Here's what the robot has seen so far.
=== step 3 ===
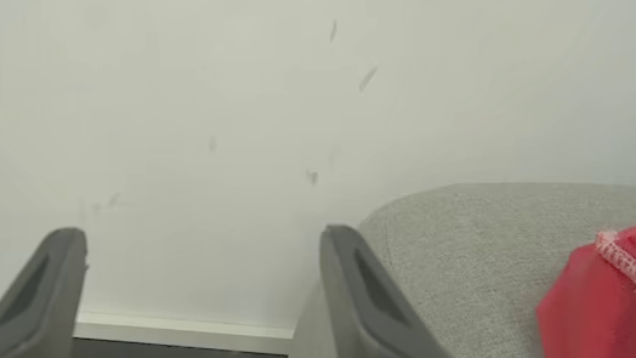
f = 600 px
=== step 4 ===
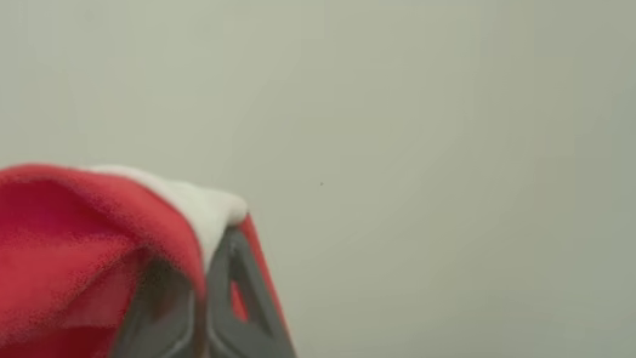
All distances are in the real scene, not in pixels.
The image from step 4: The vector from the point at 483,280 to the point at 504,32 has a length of 0.327 m.
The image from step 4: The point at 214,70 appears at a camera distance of 0.635 m.
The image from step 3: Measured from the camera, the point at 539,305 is 0.255 m away.
